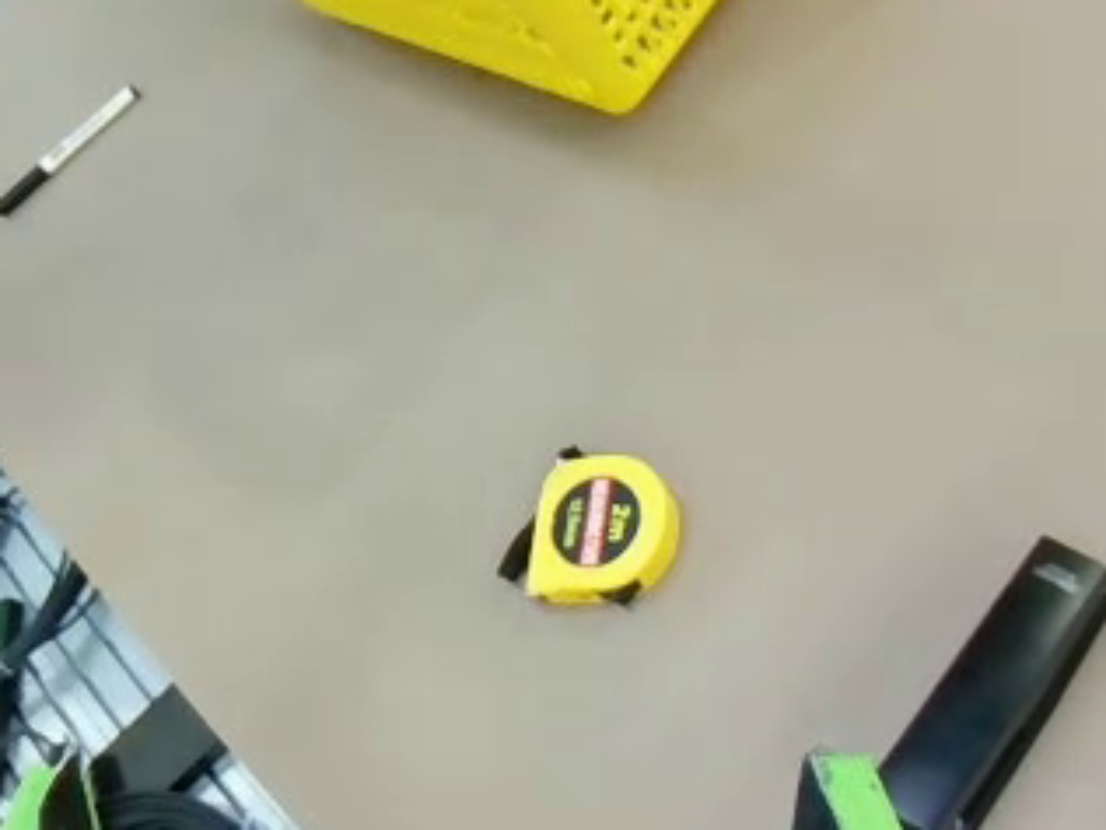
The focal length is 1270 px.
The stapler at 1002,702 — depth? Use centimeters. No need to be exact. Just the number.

37

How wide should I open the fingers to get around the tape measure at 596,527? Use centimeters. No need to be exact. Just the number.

6

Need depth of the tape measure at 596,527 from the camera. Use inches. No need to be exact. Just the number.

20

